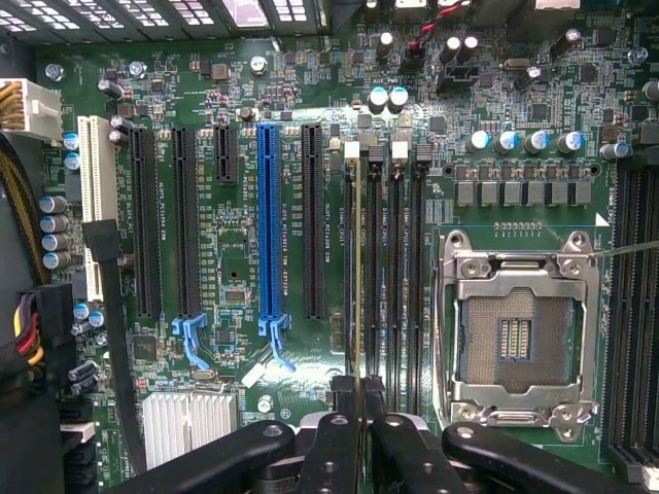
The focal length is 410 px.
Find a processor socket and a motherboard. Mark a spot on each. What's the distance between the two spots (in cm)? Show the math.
Processor socket: pixel (516, 313), depth ≈ 18.9 cm
Motherboard: pixel (362, 201), depth ≈ 19.0 cm
Gap across the image ≈ 8.9 cm
Depth gap = 19.0 − 18.9 = 0.1 cm
Total distance = √(gap across the image² + depth gap²) = √(8.9² + 0.1²) = 8.9 cm
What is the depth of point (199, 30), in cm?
18.2
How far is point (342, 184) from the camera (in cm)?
19.2
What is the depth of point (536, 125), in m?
0.184
